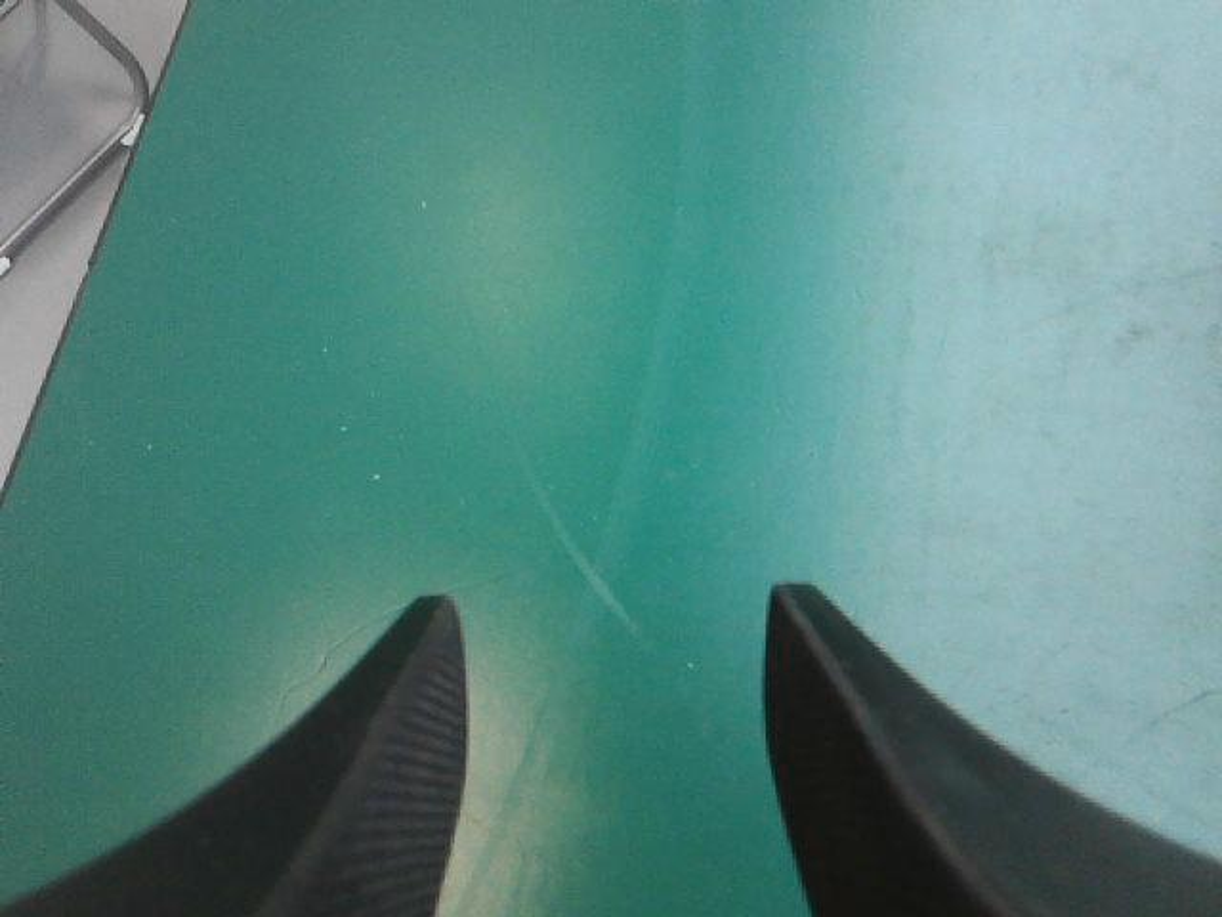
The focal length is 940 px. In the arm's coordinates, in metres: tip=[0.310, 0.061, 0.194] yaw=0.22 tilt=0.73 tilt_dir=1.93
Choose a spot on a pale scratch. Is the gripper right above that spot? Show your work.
Pale scratch: at (579, 556)
Spot straight below the gripper: (674, 709)
Error right in the picture ≈ -0.024 m
Error up in the picture ≈ 0.040 m
Picture right, in the arm's axes = (cos(yaw), sin(yaw)) = (cos(0.22), sin(0.22)) = (0.976, 0.218)
Picture up, in the arm's axes = (-sin(yaw), cos(yaw)) = (-0.218, 0.976)
Move = error right × picture right + error up × picture up = -0.024 × (0.976, 0.218) + 0.040 × (-0.218, 0.976) = (-0.032, 0.034) m
New position = tip + move = (0.310, 0.061) + (-0.032, 0.034) = (0.278, 0.095) m
Length of the move = √((-0.032)² + 0.034²) = 0.047 m
Lined up (within 0.02 m)? 0.047 ≥ 0.02, so no
